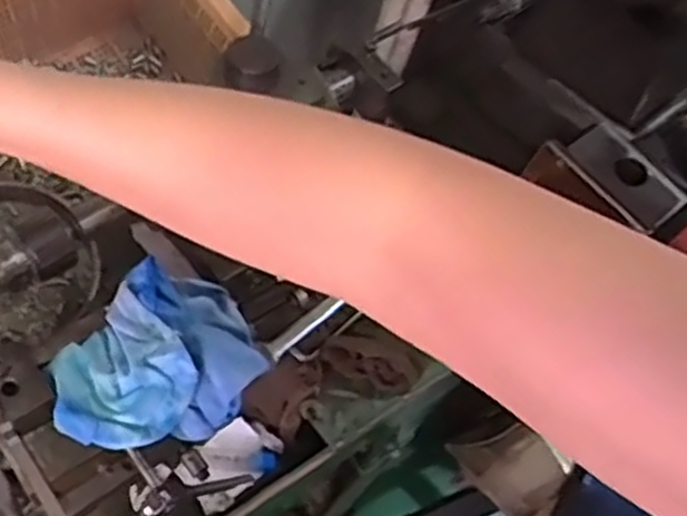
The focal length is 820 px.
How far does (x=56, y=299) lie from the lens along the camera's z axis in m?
0.532

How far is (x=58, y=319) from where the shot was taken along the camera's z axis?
20.56 inches

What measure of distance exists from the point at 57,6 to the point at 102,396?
0.492 meters

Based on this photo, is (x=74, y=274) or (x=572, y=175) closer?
(x=74, y=274)

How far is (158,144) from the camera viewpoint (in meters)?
0.321

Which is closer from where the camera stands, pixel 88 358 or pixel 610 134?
pixel 88 358

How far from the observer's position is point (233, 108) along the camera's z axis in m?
0.317

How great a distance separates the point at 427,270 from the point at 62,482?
29.1cm

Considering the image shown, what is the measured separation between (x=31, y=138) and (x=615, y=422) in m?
0.234

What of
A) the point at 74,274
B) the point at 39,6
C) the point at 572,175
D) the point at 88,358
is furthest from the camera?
the point at 572,175

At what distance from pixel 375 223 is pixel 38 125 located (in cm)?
14.0

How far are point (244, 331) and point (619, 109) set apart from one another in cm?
71.1

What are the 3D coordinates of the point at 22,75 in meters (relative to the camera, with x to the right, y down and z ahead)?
(-0.129, -0.073, 0.313)

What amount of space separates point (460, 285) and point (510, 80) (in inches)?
28.37

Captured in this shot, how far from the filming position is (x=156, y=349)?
1.509 ft

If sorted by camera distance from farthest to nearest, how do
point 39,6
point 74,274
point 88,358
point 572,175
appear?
point 572,175 > point 39,6 > point 74,274 > point 88,358

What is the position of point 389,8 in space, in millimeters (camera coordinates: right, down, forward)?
(40, -264, 915)

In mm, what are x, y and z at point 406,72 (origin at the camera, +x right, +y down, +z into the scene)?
(69, -226, 1061)

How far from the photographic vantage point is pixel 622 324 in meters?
0.249

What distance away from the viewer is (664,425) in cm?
23.8

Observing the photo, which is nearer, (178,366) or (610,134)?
(178,366)

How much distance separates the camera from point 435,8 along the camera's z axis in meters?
1.005

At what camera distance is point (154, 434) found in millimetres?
451
